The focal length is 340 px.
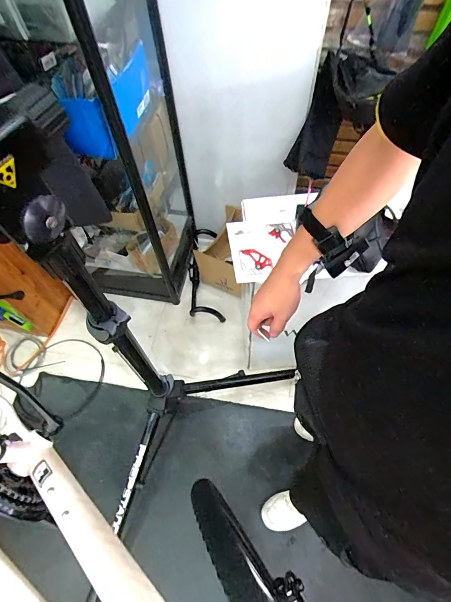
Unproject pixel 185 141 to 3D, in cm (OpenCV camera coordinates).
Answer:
(-16.5, -65.9, 141.0)

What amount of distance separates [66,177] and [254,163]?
0.84m

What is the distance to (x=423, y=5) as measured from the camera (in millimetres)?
933

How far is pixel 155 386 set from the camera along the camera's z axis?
1.08m

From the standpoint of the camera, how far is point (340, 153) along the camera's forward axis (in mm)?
1281

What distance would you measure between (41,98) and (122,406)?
1.09 meters

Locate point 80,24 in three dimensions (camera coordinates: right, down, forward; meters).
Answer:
(-0.277, -0.528, 0.654)

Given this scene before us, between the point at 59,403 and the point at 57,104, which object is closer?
the point at 57,104

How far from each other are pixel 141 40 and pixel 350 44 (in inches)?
24.26

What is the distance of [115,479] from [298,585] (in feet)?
2.57

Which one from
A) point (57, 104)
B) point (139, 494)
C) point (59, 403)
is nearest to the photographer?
point (57, 104)

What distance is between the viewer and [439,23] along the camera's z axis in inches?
37.27

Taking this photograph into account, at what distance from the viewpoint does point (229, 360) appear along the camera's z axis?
1453mm

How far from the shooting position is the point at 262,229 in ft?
2.91

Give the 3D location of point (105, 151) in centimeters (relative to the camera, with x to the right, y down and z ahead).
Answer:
(-34.4, -42.5, 97.6)

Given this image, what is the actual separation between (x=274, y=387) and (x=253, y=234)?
0.71 m

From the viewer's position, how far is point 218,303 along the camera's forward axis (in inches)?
61.07

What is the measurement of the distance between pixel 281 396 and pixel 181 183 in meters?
1.02

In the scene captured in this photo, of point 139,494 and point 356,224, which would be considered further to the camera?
point 139,494

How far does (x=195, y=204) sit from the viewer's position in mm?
1708

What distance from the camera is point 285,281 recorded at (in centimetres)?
50.2

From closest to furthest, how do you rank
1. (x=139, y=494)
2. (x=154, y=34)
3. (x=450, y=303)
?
(x=450, y=303) < (x=154, y=34) < (x=139, y=494)

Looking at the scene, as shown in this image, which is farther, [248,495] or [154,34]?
[248,495]
